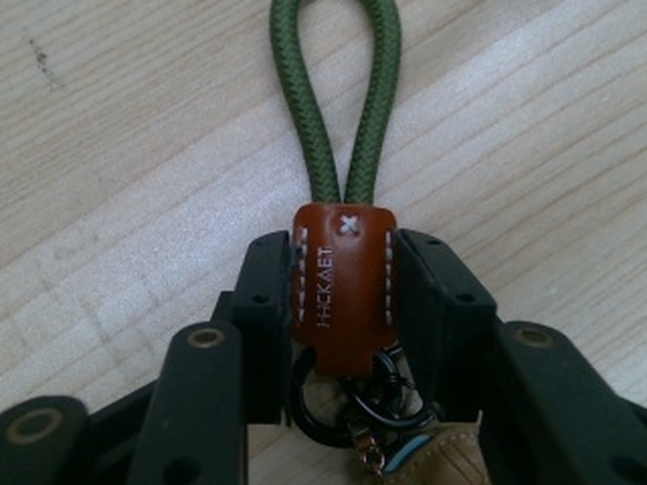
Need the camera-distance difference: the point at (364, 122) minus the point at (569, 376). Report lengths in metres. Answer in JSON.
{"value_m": 0.047}
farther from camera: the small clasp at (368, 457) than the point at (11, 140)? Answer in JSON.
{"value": false}
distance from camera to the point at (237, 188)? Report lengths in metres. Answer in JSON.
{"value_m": 0.112}
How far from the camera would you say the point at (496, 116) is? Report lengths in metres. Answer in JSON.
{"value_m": 0.115}
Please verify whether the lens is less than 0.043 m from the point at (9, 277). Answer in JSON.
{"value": false}
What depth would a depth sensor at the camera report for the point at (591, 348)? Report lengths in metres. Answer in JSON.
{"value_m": 0.114}
